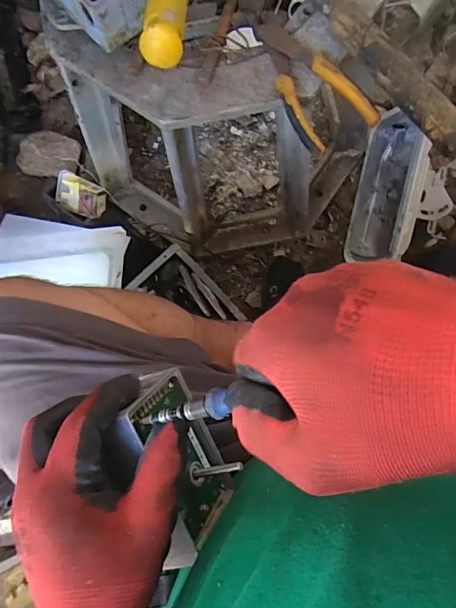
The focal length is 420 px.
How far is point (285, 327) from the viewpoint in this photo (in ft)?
0.565

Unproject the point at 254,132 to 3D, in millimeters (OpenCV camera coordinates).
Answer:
(52, -342, 833)

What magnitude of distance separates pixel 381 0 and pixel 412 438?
0.498m

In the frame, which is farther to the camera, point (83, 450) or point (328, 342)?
point (83, 450)

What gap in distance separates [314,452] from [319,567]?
0.302ft

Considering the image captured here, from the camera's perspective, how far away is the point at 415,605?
0.182m

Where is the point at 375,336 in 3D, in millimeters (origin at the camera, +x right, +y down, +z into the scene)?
(54, 12, 154)

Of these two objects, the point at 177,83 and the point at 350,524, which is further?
the point at 177,83

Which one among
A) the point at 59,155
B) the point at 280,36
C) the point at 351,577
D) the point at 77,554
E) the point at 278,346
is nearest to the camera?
the point at 278,346

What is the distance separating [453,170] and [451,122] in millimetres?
495

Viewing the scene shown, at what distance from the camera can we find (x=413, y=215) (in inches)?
25.77

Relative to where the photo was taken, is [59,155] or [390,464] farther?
[59,155]

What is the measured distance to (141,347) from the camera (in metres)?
0.413

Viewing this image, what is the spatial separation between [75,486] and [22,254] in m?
0.607

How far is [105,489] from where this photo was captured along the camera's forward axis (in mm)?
248

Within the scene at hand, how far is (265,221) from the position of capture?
2.536 feet

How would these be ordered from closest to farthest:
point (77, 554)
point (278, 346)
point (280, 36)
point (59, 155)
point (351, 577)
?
1. point (278, 346)
2. point (351, 577)
3. point (77, 554)
4. point (280, 36)
5. point (59, 155)

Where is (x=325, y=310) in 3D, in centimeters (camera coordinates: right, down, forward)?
(3.9, 0.3, 16.9)

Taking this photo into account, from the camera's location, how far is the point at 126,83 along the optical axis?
1.489 ft

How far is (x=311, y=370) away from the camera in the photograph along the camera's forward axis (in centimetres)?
15.7

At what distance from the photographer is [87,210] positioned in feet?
2.582

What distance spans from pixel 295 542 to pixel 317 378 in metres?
0.117

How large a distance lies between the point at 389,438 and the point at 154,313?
376 mm
